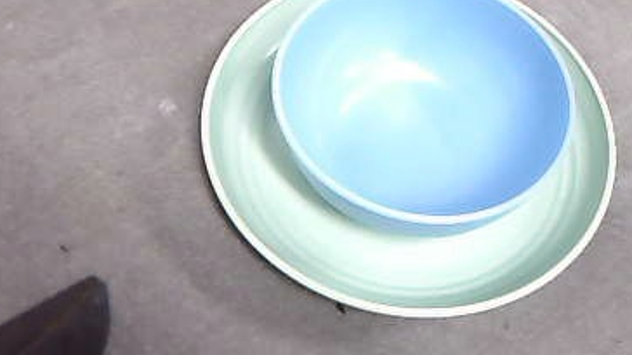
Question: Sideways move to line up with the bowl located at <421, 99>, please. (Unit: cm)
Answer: 0.8 to the right

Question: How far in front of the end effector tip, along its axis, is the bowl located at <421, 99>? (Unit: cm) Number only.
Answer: 28.5

